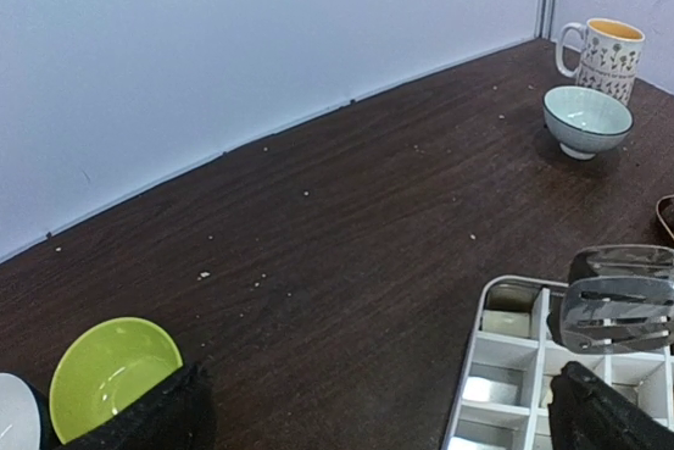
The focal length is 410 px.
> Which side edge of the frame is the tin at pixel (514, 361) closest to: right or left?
Right.
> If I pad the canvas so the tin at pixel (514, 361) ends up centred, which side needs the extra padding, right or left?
Right.
